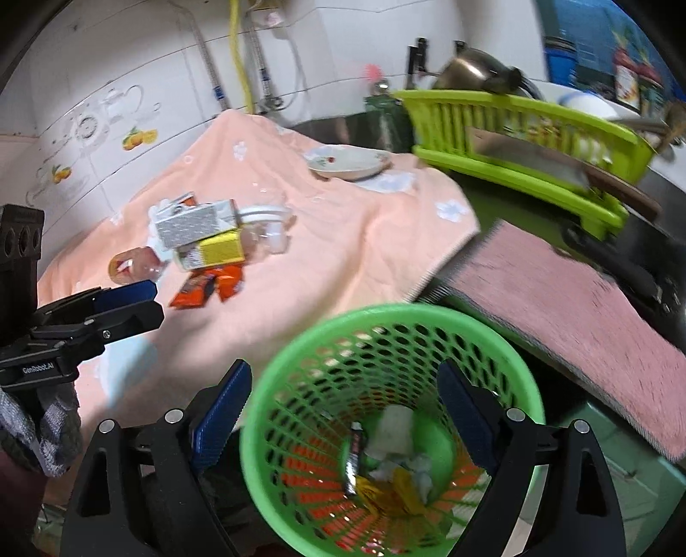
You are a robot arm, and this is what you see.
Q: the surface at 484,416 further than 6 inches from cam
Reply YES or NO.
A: NO
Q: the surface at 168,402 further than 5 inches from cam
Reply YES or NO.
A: YES
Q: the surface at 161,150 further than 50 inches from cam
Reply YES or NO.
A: NO
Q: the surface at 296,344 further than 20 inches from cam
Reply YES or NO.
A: NO
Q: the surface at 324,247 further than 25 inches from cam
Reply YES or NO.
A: NO
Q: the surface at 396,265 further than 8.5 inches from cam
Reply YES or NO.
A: YES
